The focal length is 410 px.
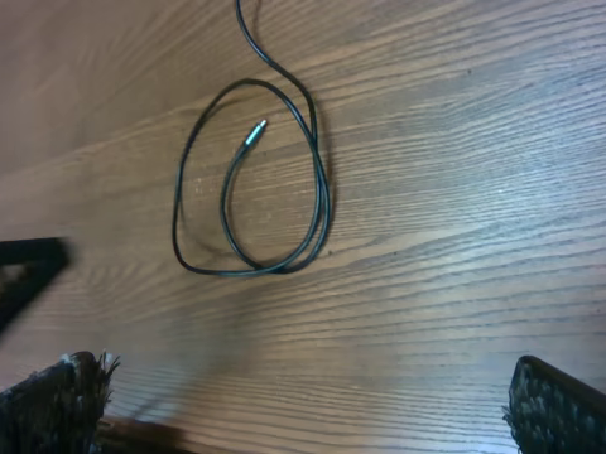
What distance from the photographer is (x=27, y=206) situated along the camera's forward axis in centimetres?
63.1

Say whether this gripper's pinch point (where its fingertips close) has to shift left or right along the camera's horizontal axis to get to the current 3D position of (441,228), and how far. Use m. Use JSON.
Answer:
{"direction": "right", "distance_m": 0.099}

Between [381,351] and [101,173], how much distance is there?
0.41m

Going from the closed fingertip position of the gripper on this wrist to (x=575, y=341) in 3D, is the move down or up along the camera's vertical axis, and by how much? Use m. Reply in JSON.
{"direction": "down", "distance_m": 0.037}

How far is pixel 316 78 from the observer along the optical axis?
354mm

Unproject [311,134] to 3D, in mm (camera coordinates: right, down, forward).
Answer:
(7, -80, 353)

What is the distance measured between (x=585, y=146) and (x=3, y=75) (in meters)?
0.82

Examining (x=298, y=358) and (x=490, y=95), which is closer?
(x=490, y=95)

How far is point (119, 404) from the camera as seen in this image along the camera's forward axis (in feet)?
1.66

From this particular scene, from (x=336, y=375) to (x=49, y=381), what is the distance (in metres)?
0.29

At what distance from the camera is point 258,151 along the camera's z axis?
0.39m

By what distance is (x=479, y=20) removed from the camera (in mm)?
282

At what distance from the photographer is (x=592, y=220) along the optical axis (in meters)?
0.25

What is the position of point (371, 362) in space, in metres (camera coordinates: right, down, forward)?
(0.055, 0.108, 0.326)

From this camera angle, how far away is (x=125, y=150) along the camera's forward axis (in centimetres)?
49.7

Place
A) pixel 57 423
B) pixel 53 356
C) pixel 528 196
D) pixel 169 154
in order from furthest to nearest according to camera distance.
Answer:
pixel 53 356 > pixel 169 154 > pixel 528 196 > pixel 57 423

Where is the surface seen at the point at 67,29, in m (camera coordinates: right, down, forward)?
(-0.327, -0.275, 0.571)

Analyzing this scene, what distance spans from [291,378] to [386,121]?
0.24 metres

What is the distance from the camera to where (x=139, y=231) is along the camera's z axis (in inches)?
18.98

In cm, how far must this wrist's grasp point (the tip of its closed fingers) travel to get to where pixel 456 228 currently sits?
22.5

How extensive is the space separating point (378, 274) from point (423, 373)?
81 millimetres

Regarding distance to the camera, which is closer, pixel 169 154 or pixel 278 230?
pixel 278 230

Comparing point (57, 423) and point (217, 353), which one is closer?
point (57, 423)

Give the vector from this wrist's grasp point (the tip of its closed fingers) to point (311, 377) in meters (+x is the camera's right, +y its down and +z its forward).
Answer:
(0.005, 0.097, 0.261)

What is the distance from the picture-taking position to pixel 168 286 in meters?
0.46

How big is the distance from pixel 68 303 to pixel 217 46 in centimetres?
40.2

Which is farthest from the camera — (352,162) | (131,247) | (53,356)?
(53,356)
